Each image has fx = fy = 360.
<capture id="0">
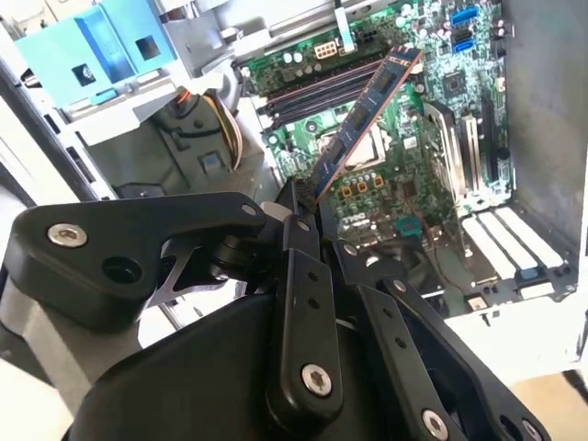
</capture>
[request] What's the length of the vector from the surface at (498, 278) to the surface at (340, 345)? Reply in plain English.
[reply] The actual distance between the surface at (498, 278) and the surface at (340, 345) is close to 31.5 cm.
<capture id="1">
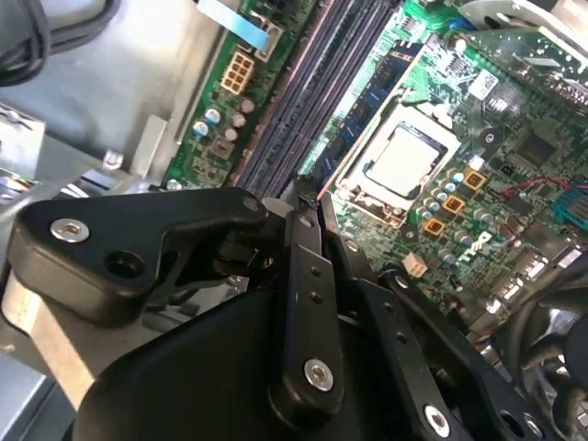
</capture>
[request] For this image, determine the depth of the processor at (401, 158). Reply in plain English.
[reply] Seen from the camera, the processor at (401, 158) lies at a depth of 21.2 cm.
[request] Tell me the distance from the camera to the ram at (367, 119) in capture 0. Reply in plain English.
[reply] Measured from the camera, the ram at (367, 119) in capture 0 is 14.1 cm away.
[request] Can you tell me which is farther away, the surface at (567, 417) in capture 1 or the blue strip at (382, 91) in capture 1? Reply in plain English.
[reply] From the camera's viewpoint, the farther of the surface at (567, 417) in capture 1 and the blue strip at (382, 91) in capture 1 is the surface at (567, 417) in capture 1.
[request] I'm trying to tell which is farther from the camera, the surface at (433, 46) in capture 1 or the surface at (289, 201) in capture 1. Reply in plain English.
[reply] Out of the surface at (433, 46) in capture 1 and the surface at (289, 201) in capture 1, the one further from the camera is the surface at (433, 46) in capture 1.
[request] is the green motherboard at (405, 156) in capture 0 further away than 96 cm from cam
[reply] no
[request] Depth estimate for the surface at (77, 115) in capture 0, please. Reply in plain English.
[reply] The surface at (77, 115) in capture 0 lies at roughly 22.9 cm from the camera.
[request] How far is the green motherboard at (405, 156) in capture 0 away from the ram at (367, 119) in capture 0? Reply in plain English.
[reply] Measured in 3D, the distance from the green motherboard at (405, 156) in capture 0 to the ram at (367, 119) in capture 0 is 27.4 cm.
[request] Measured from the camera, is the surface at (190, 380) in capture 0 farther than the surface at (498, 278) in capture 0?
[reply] no
